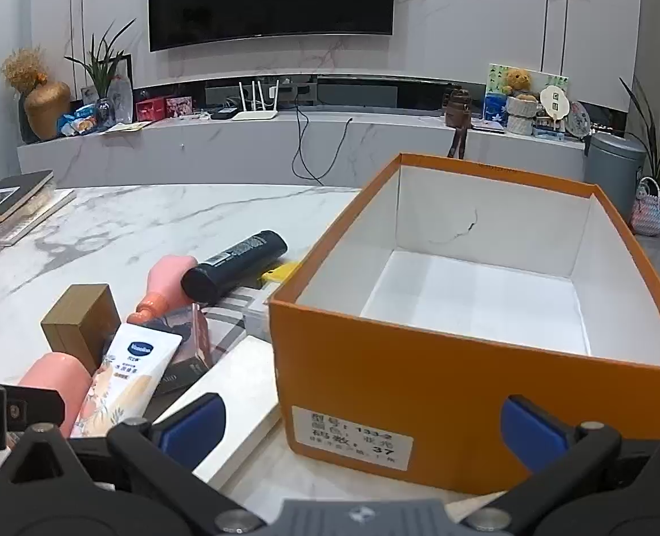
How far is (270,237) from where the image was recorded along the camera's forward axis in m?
0.466

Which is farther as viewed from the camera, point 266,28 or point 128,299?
point 266,28

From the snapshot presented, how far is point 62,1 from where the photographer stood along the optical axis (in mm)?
1839

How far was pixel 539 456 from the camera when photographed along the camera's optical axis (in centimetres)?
9.5

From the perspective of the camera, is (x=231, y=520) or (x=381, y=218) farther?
(x=381, y=218)

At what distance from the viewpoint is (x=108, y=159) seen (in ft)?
6.675

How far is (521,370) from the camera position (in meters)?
0.168

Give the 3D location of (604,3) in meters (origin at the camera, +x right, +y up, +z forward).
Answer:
(1.236, 1.282, 1.408)

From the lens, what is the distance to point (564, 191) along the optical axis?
385 millimetres

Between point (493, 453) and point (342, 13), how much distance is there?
6.254 ft

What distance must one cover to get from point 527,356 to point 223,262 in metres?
0.291

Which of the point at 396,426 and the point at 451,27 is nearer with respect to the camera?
the point at 396,426

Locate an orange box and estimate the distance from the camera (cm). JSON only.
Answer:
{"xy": [429, 369], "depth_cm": 18.3}

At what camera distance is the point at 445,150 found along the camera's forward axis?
1722mm

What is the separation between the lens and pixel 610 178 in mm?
1402

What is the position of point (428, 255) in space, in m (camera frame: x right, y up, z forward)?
(0.108, 0.015, 0.467)

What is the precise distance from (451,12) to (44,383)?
1.998m

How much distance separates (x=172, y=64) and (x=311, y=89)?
78.2 centimetres
